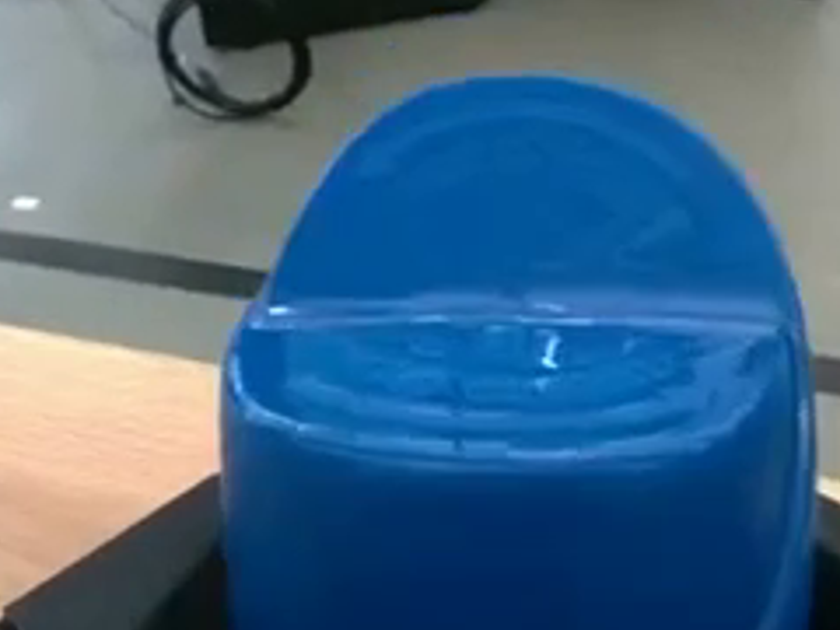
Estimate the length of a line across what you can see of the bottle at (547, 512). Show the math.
True span ≈ 4.1 cm
Edges: (225, 512), (810, 512)
Apparent span = 810 − 225 = 585 px
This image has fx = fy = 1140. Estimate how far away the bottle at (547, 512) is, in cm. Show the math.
Distance = focal length × true span ÷ apparent span = 1140 × 4.1 ÷ 585 = 8.0 cm
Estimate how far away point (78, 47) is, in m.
2.516
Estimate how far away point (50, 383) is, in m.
0.203
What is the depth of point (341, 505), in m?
0.075
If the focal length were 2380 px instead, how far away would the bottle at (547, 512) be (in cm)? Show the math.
Distance = focal length × true span ÷ apparent span = 2380 × 4.1 ÷ 585 = 16.7 cm
